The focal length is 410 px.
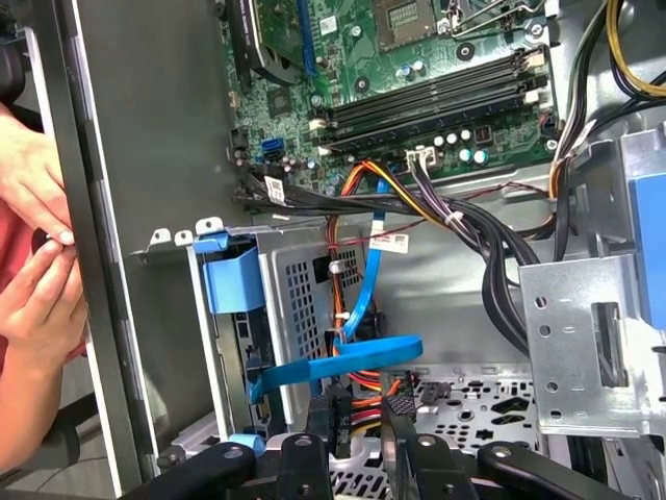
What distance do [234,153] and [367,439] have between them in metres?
0.245

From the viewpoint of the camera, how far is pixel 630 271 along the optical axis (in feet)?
0.425

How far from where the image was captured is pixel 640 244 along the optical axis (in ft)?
0.402

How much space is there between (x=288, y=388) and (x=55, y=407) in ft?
1.681

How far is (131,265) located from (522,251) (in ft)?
0.683

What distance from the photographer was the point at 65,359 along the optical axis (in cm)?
51.3

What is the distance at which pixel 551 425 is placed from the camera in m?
0.144

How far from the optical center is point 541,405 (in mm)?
145

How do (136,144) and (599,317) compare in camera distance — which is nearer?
(599,317)

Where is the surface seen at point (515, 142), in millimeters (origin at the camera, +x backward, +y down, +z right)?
(-269, -74, 121)

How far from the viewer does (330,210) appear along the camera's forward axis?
10.61 inches

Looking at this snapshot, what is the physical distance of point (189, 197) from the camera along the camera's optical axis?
29.3 centimetres

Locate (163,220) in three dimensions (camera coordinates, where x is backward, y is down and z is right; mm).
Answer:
(-263, -22, -106)

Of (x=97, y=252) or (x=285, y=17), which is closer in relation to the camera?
(x=97, y=252)

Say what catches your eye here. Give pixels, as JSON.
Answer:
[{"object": "flat blue cable", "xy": [343, 365]}]

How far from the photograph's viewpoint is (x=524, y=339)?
7.01 inches

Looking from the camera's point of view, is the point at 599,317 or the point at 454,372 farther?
the point at 454,372

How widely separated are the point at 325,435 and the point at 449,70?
253 mm
